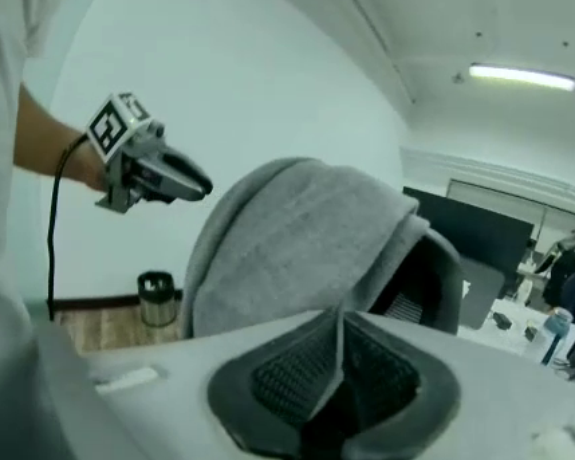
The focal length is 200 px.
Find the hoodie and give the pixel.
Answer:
(286, 240)

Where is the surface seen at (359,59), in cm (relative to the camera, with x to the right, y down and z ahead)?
(82.4, -221.4, 196.0)

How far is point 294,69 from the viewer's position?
154.8cm

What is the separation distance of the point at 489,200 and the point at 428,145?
1582 millimetres

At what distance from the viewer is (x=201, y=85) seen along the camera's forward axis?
4.056ft

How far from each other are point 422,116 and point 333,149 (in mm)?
2574

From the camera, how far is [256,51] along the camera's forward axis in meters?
1.32

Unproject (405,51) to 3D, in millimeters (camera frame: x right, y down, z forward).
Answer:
(1699, -2826, 2080)

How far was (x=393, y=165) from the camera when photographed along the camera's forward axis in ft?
10.12

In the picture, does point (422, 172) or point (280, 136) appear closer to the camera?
point (280, 136)

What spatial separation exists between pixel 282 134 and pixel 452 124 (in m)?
3.33

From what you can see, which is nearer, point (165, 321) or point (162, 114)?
point (162, 114)

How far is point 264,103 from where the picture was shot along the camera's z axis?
5.078 feet

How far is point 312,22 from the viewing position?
143.3cm

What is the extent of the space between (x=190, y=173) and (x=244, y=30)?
169.5cm

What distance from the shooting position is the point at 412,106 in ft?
10.05

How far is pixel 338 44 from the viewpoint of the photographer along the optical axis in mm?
1697

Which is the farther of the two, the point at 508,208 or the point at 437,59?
the point at 508,208
